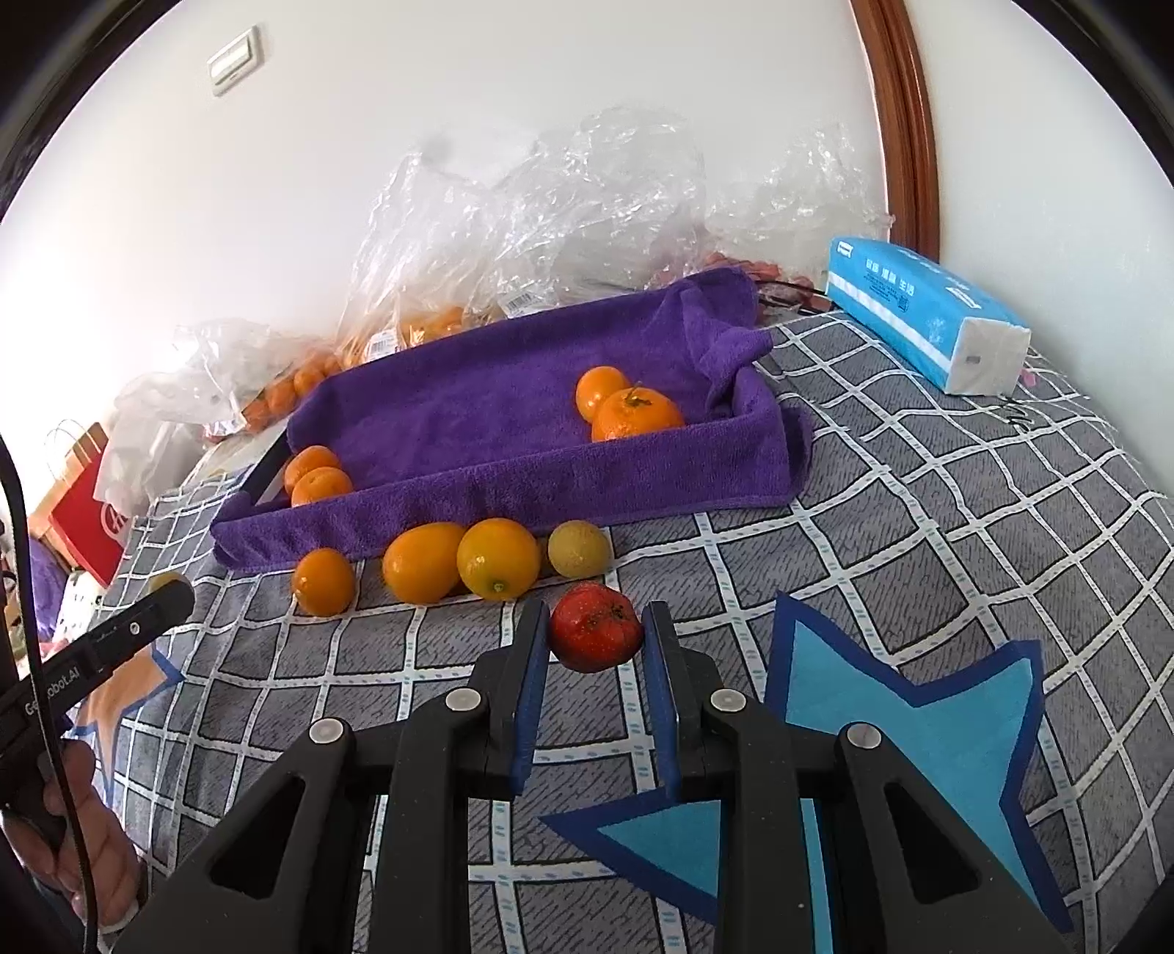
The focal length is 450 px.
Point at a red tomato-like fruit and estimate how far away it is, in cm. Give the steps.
Position in the image: (595, 635)
Edge pixels: (571, 588), (611, 668)
Span in pixels = sqrt((611 - 571)^2 + (668 - 588)^2) = 89 px
True span: about 2.3 cm
Distance from the camera = focal length * true span / span in pixels = 450 * 2.3 / 89 = 11.6 cm
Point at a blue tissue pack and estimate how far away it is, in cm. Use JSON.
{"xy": [929, 323], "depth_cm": 20.3}
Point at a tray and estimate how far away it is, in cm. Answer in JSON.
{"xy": [514, 489], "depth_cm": 18.8}
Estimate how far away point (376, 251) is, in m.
0.379
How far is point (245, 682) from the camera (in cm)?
16.0
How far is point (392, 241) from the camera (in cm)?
37.7
